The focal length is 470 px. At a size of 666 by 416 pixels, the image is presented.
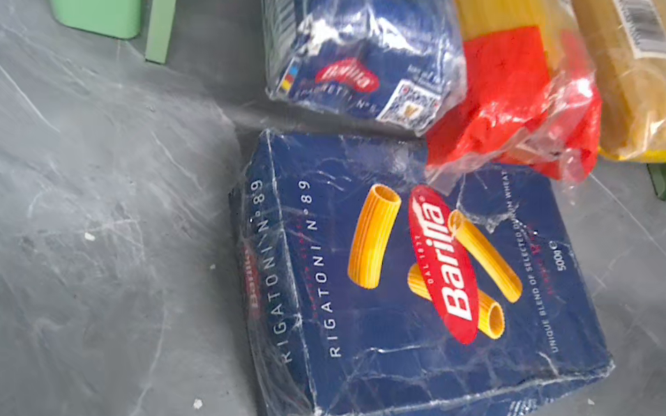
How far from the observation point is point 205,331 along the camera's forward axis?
250mm

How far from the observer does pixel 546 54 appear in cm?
19.5

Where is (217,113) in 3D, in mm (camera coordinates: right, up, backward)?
(-80, 58, -315)

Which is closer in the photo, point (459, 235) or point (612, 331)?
point (459, 235)

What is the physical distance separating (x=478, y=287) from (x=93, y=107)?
24.7cm

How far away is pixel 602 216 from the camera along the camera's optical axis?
45.2 centimetres

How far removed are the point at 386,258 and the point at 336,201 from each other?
0.127 feet

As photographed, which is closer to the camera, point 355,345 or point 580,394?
point 355,345

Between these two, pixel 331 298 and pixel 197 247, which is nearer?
pixel 331 298

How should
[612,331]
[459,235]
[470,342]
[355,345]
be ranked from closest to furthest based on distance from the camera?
1. [355,345]
2. [470,342]
3. [459,235]
4. [612,331]

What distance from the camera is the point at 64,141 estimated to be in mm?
260

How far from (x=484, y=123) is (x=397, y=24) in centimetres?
5.4

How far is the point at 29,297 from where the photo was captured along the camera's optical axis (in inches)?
8.57

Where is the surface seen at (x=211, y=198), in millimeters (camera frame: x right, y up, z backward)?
(-77, 5, -286)

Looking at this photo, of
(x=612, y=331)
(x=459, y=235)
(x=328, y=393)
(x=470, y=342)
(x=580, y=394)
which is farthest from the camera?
(x=612, y=331)

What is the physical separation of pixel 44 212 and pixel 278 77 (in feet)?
0.534

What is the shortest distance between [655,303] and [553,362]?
22.3 cm

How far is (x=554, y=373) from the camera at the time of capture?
268 millimetres

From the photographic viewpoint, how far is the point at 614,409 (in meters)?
0.360

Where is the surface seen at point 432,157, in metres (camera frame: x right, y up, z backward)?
(0.040, 0.018, -0.206)

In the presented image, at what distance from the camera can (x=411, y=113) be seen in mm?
183

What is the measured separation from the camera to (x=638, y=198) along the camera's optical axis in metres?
0.490

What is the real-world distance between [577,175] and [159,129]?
229mm
